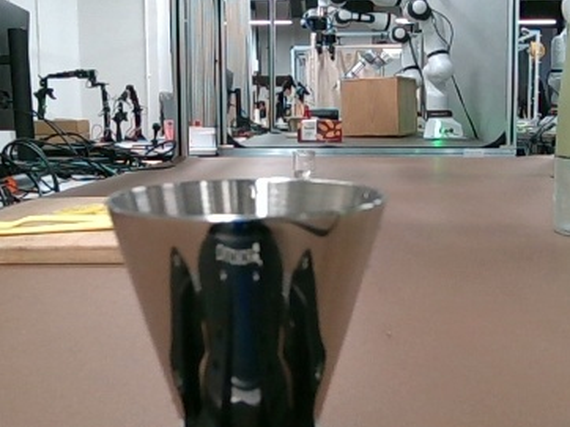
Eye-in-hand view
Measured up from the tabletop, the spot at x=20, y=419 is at 0 mm.
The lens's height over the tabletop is 131 mm.
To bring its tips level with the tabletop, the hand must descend 51 mm.
